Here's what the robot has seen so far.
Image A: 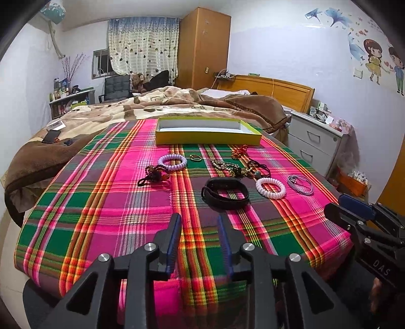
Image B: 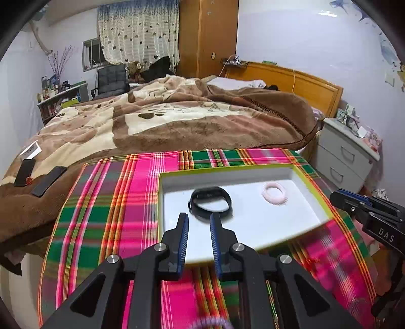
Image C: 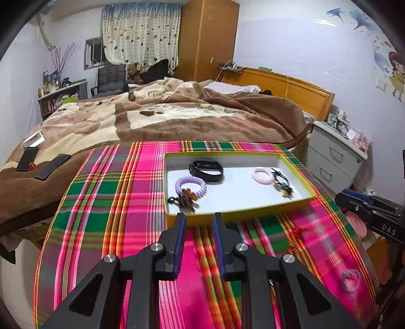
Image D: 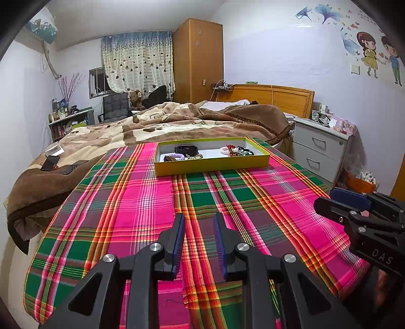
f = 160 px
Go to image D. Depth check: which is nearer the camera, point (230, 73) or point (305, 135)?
Point (305, 135) is the nearer one.
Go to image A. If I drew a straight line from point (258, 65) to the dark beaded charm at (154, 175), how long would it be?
1991 millimetres or so.
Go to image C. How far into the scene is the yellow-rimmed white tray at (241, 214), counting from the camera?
I'd estimate 214 millimetres.
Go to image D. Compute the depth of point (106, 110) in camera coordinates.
2066 millimetres.
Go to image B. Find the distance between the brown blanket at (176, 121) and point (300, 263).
My estimate is 647 millimetres.
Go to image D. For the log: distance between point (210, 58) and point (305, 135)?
1867 millimetres
